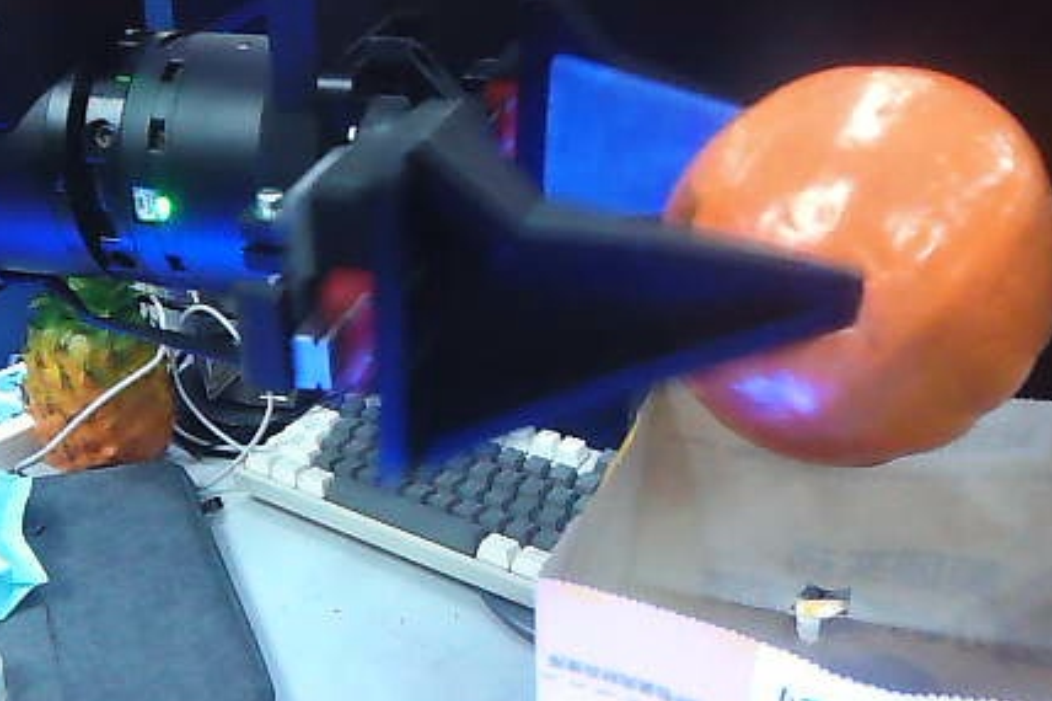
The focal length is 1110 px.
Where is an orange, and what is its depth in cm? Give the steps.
Location: (895, 175)
Endpoints: (841, 67), (898, 457)
Apparent size = √((898 − 841)² + (457 − 67)²) = 394 px
Actual size ≈ 7.7 cm
Distance from the camera = focal length × actual size ÷ apparent size = 1110 × 7.7 ÷ 394 = 21.7 cm
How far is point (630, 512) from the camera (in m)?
0.30
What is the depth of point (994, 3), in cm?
43.3
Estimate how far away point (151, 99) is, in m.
0.24
